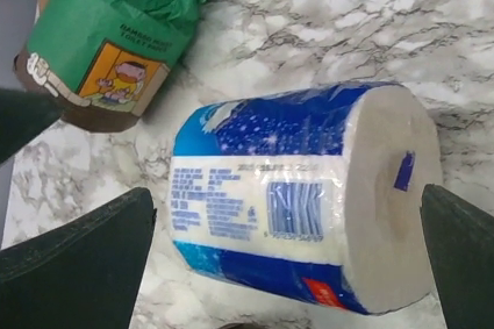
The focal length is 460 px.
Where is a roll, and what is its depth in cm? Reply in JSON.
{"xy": [296, 186], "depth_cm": 18.1}
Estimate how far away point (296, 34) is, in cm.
33.0
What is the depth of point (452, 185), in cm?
24.9
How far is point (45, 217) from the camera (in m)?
0.55
